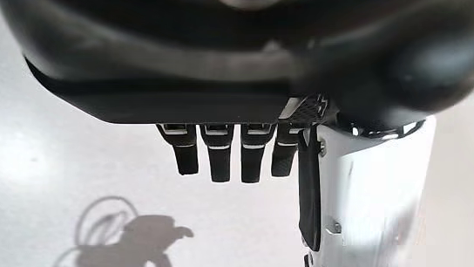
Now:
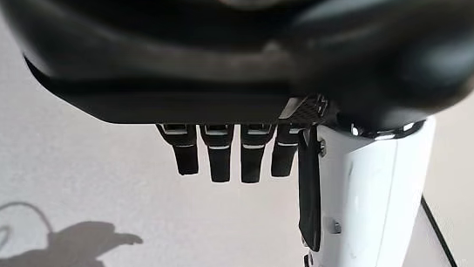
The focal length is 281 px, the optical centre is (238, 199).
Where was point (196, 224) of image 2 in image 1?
[273, 216]
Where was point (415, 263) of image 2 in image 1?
out of view
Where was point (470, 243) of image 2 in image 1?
out of view
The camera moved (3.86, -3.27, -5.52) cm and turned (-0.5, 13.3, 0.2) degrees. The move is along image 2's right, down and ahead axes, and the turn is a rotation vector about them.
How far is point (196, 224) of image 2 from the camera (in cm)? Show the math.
Match in image 1: (273, 216)
Lens distortion: small
Corrected for the turn = (273, 216) rotated by (0.5, -13.3, -0.2) degrees = (208, 213)
Parallax in x = 208 - 196 = 12 px
Pixels from centre = 208 - 238 = -30 px
Depth = (focal length · move right - pixels from centre · move ahead) / parallax = (281 · 3.86 - (-30) · (-5.52)) / 12 = (1084.66 - 165.6) / 12 = 919.06 / 12 = 76.6 cm
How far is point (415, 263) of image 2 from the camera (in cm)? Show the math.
Match in image 1: out of view, so can't triangulate
Depth by eye ≈ 159.8 cm
